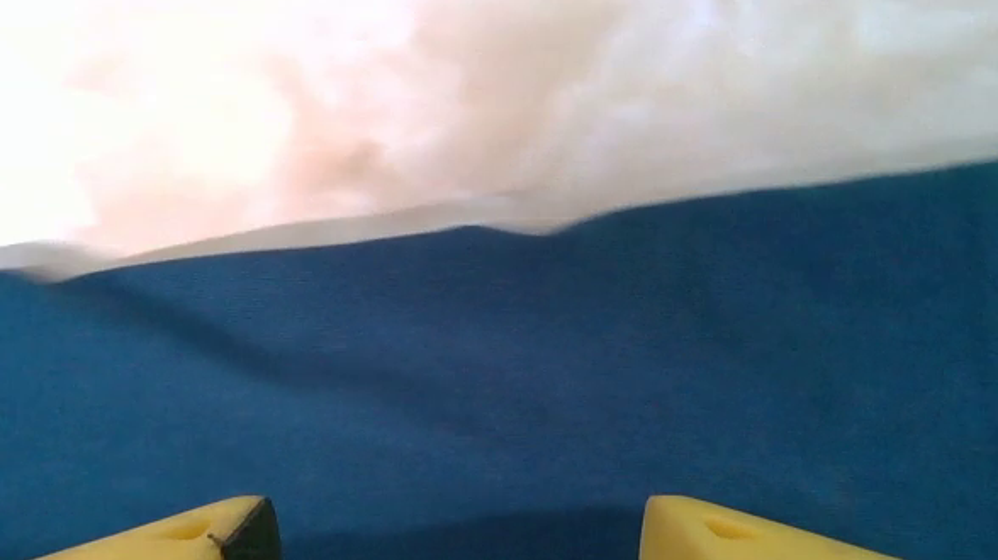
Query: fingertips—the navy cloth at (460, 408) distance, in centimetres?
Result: 6.5 centimeters.
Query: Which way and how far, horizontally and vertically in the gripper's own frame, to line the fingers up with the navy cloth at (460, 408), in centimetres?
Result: Right by 0.1 centimeters; down by 2.4 centimeters.
